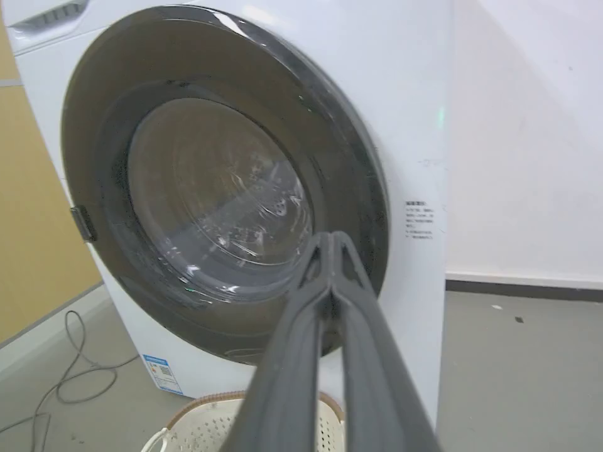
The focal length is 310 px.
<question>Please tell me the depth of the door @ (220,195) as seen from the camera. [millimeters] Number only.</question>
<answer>478</answer>
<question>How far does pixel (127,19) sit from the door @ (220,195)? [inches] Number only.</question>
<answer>9.3</answer>
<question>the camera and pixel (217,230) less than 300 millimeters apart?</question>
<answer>no</answer>
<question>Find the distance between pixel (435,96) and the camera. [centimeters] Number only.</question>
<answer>27.6</answer>
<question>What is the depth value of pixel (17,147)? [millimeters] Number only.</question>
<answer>916</answer>
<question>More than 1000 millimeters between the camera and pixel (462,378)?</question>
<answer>no</answer>
